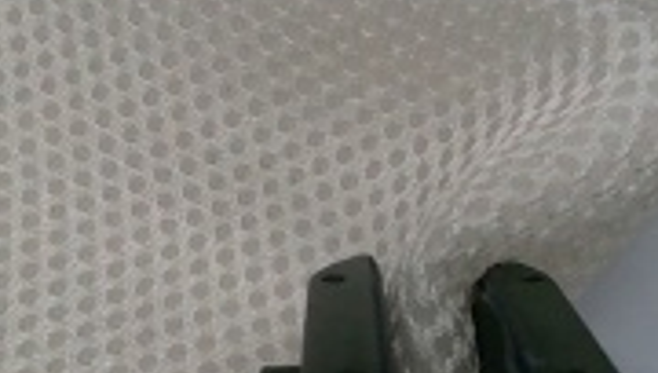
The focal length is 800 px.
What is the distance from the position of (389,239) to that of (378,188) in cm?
1.1

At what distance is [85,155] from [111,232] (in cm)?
1.9

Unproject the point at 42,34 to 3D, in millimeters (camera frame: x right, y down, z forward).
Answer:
(-58, -30, 167)

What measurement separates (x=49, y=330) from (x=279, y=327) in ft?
0.12

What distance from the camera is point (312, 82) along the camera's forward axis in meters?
0.15

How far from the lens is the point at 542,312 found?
0.280ft

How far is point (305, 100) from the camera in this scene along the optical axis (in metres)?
0.15

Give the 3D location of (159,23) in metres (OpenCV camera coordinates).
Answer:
(-0.033, -0.032, 0.163)

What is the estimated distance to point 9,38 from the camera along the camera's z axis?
0.17 metres

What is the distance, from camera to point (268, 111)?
155mm

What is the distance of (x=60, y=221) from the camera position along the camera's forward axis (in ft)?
0.49

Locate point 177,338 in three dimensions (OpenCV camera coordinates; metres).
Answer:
(-0.024, 0.025, 0.128)

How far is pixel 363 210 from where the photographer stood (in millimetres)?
139

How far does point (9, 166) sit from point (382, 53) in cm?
7.5

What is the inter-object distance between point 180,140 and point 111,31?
0.092 ft

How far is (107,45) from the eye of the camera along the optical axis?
0.16 metres

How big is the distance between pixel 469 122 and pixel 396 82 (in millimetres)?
16

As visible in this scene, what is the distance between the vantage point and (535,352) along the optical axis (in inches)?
3.02
